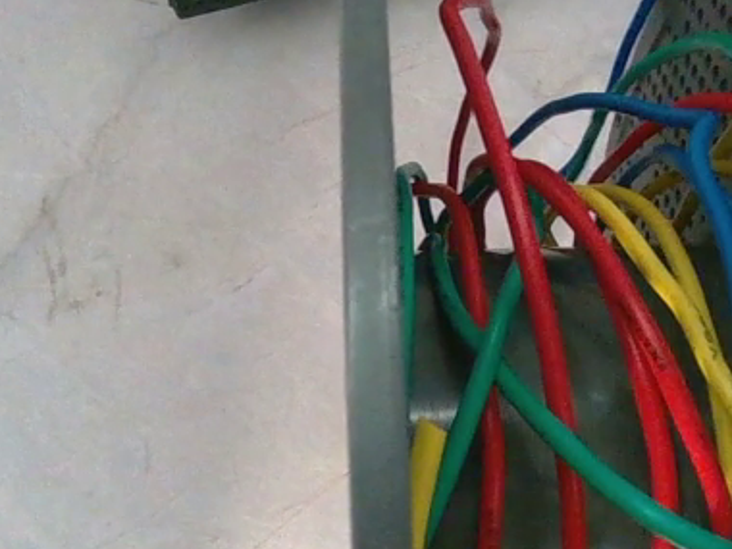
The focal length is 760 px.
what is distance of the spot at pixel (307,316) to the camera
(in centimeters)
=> 28.5
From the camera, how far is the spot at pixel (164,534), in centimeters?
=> 27.2
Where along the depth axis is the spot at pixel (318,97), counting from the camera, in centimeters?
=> 29.6
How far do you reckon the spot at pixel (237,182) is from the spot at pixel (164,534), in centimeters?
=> 13.4
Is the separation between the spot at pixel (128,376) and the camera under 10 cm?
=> nope
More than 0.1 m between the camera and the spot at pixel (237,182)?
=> yep
